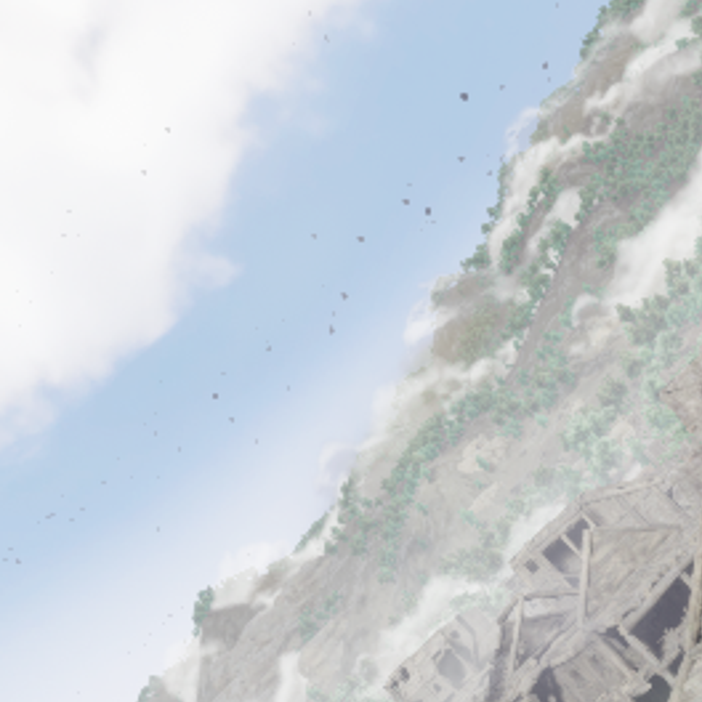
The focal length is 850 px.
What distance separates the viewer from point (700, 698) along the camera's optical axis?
19853mm

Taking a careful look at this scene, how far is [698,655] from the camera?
21430 mm

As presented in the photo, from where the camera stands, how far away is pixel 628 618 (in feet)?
114

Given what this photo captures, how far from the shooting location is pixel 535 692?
139 feet

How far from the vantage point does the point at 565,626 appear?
46258 mm

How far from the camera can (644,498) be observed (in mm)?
60957

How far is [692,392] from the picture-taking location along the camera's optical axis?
167 feet

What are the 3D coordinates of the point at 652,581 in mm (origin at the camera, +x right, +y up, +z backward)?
(13895, -10545, -36337)

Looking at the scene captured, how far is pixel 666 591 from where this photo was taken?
3590cm

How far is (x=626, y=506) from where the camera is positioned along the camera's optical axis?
2410 inches
